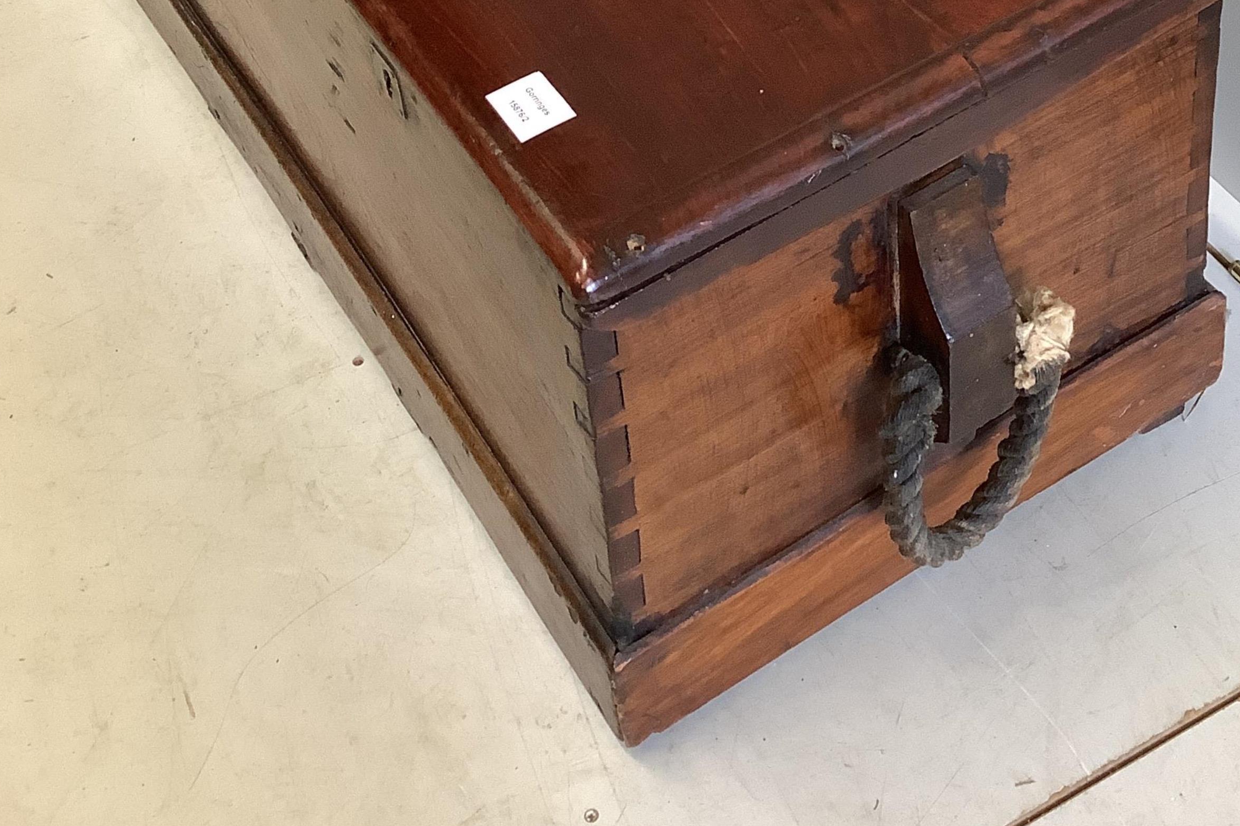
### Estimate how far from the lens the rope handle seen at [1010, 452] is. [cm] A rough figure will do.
From the viewpoint of this photo, the rope handle seen at [1010, 452] is 147 cm away.

